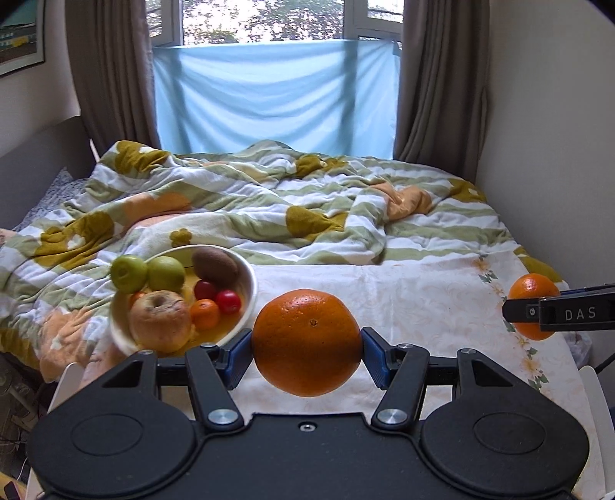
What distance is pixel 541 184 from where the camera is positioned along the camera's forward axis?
74.6cm

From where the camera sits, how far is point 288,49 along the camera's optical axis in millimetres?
1093

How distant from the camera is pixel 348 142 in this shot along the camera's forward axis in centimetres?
142.3

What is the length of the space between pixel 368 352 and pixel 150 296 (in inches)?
9.78

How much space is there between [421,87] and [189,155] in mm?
1146

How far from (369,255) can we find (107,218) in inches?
32.16

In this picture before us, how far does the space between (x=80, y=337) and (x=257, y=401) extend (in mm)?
544

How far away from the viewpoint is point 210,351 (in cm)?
10.5

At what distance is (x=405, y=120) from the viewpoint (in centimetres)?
121.2

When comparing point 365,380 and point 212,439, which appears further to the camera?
point 365,380

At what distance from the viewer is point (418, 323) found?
329 millimetres

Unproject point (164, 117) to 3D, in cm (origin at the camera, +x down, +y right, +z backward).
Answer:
(-82.5, -77.8, -125.6)

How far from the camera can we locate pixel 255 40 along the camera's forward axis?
1071 mm

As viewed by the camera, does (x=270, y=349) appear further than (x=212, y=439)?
Yes

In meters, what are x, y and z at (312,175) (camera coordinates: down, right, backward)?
(-0.362, 0.019, -1.071)

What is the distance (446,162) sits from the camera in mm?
1290

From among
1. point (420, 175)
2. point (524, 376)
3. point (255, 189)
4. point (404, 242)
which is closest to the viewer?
point (524, 376)
